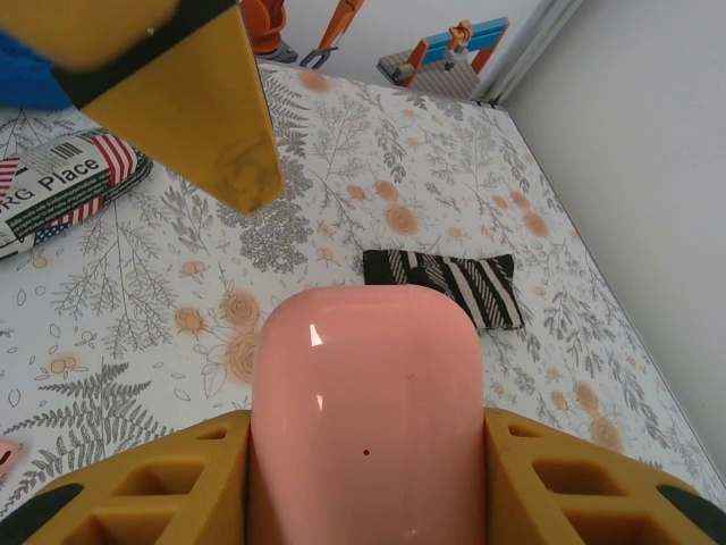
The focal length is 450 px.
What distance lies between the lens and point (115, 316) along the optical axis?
310mm

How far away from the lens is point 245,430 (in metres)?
0.082

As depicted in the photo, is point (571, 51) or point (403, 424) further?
point (571, 51)

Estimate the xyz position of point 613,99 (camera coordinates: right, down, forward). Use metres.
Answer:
(0.347, -0.240, 0.618)

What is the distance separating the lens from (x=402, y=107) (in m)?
0.595

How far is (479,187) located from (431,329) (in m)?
0.514

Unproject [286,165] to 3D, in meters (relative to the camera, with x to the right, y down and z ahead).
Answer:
(-0.079, -0.108, 0.454)

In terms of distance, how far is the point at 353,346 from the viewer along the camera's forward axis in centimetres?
8.0

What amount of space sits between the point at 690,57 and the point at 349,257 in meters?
0.485

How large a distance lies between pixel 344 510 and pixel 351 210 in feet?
1.296

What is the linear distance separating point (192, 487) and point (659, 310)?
0.639 metres

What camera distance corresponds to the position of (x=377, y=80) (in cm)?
69.2

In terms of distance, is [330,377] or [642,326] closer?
[330,377]

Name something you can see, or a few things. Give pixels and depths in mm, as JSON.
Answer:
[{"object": "salmon-pink charging case", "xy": [363, 375], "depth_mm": 78}]

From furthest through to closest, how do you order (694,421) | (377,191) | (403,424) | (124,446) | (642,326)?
(642,326), (694,421), (377,191), (124,446), (403,424)

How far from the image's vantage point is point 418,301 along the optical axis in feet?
0.278

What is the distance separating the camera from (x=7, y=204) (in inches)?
11.31

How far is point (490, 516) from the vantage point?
8.2cm
